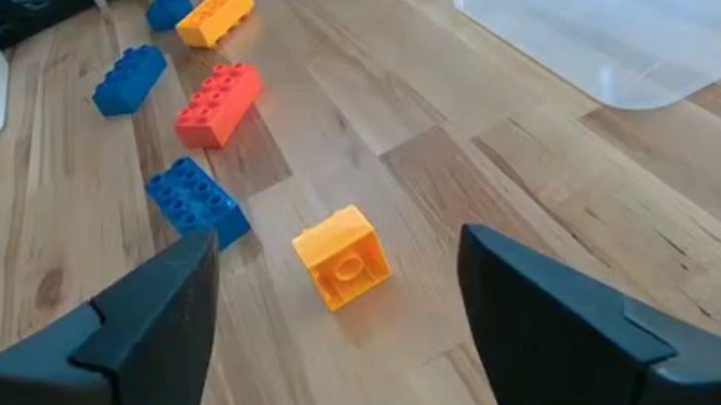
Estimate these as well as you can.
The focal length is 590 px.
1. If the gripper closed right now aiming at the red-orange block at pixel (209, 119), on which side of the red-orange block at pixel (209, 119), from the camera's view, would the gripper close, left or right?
right
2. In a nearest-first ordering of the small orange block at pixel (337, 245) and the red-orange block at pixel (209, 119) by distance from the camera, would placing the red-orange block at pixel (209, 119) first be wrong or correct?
wrong
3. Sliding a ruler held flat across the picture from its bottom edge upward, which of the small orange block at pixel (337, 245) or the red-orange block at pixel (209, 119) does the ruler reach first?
the small orange block
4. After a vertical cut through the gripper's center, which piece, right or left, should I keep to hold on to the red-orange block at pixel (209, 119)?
left
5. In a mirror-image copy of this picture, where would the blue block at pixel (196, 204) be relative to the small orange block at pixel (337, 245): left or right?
right
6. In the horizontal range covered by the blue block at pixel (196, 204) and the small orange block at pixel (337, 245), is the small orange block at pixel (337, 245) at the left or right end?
right
